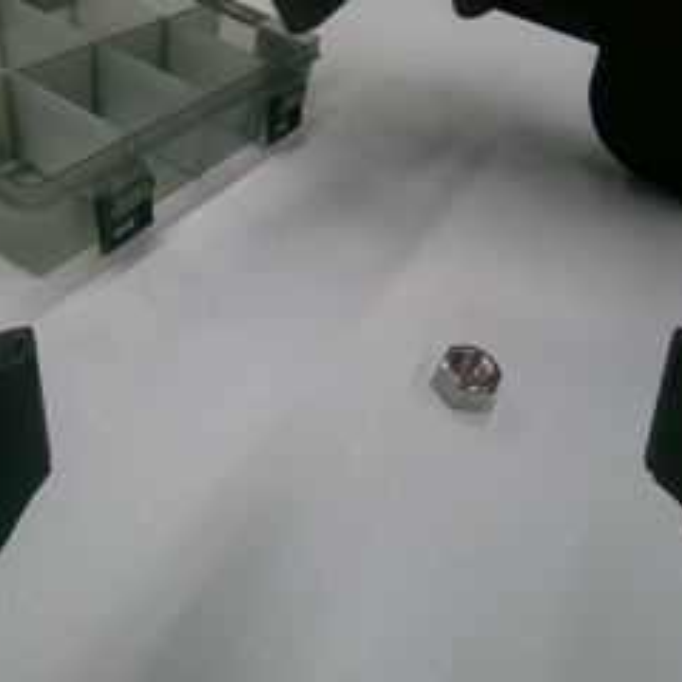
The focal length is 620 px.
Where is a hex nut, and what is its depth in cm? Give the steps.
Pixel: (467, 376)
Edge pixels: (437, 368), (496, 388)
Size in the image = sqrt((496 - 437)^2 + (388 - 368)^2) = 62 px
Physical size ≈ 2.1 cm
Depth = focal length * physical size / size in the image = 620 * 2.1 / 62 = 21.0 cm
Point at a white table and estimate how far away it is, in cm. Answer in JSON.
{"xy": [277, 566], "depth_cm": 17.0}
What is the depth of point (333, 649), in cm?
15.9
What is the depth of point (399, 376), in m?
0.226
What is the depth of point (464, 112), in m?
0.382
